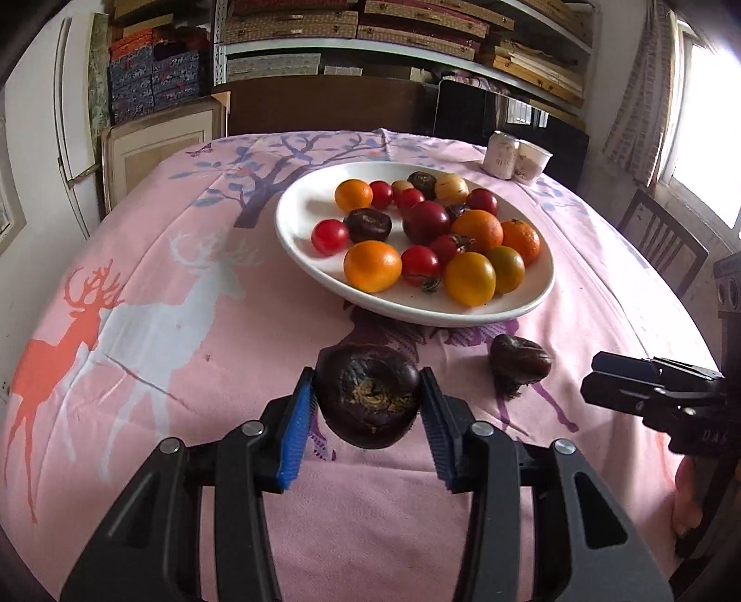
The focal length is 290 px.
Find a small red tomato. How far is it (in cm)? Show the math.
Location: (330, 235)
Endpoints: (314, 246), (346, 226)
Span in pixels = √((346 - 314)² + (246 - 226)²) = 38 px
Physical span ≈ 3.0 cm
Depth = focal length × physical span / span in pixels = 290 × 3.0 / 38 = 22.9 cm
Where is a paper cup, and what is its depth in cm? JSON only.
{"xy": [533, 157], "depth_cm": 43.2}
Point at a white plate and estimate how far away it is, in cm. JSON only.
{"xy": [307, 201], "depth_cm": 25.9}
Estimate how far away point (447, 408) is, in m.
0.089
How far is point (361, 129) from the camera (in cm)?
104.0
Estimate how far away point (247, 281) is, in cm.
20.5
